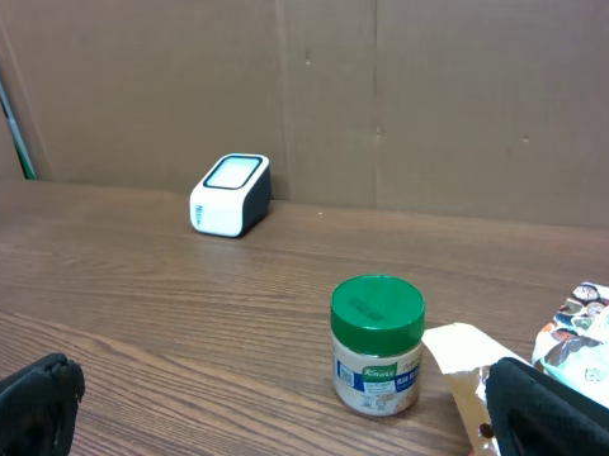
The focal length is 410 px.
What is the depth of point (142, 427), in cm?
30.4
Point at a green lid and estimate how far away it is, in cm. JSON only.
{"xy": [378, 305], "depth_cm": 28.4}
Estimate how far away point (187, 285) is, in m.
0.480
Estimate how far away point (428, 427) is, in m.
0.287
